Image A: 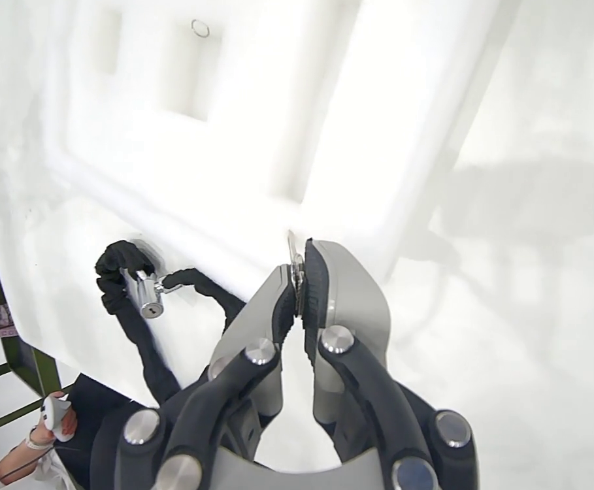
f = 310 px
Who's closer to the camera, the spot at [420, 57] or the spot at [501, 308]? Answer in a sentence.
Comparing the spot at [420, 57] and the spot at [501, 308], the smaller distance from the camera belongs to the spot at [420, 57].
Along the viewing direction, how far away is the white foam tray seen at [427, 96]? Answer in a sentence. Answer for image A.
The scene depth at the white foam tray seen at [427, 96] is 125 millimeters.
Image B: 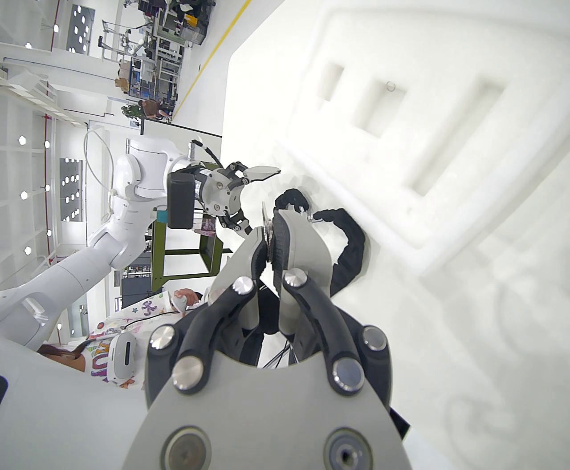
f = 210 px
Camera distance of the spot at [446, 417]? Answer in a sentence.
The z-distance from the camera to the spot at [446, 417] is 184 millimeters.
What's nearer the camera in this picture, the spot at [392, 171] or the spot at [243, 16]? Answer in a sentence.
Between the spot at [392, 171] and the spot at [243, 16], the one more in the foreground is the spot at [392, 171].
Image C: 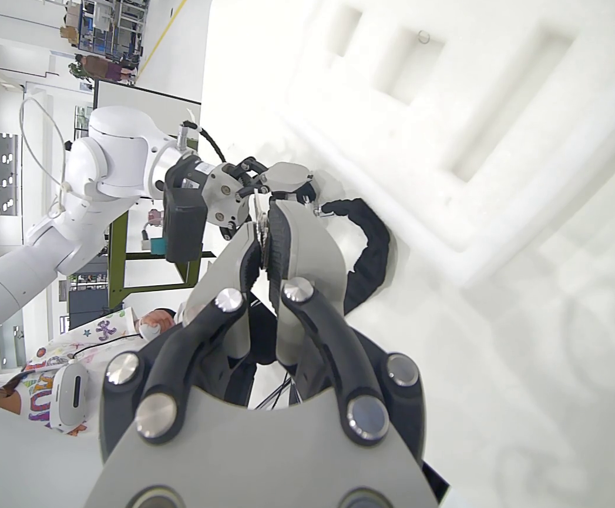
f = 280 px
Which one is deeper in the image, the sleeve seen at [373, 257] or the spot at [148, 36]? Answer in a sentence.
Given the spot at [148, 36] and the sleeve seen at [373, 257], the farther one from the lens is the spot at [148, 36].
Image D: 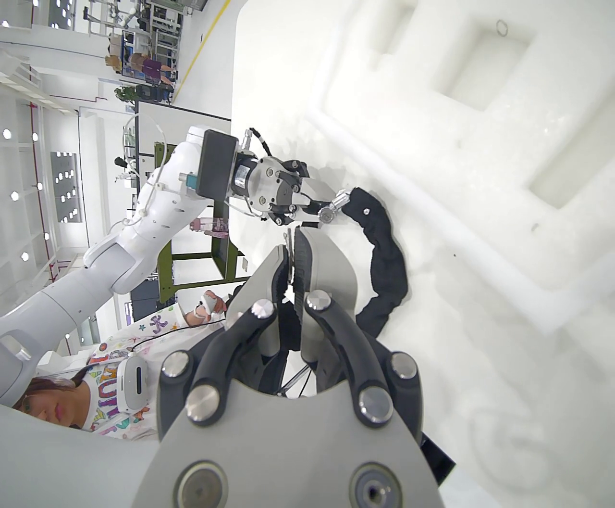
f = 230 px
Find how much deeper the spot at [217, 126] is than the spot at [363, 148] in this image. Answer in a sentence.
How much farther the spot at [217, 126] is than the spot at [363, 148] from the camera: 1616 millimeters.
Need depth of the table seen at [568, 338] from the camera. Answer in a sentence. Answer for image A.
The scene depth at the table seen at [568, 338] is 144 millimeters.
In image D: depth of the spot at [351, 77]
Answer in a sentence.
The distance from the camera to the spot at [351, 77] is 223 millimeters.
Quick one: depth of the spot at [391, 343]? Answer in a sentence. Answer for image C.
The distance from the camera to the spot at [391, 343] is 289 millimeters.
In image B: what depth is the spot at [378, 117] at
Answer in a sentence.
From the look of it, the spot at [378, 117] is 222 millimeters from the camera.
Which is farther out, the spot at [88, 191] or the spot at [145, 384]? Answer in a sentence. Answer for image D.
In terms of distance to the camera, between the spot at [88, 191] and the spot at [145, 384] the larger belongs to the spot at [88, 191].
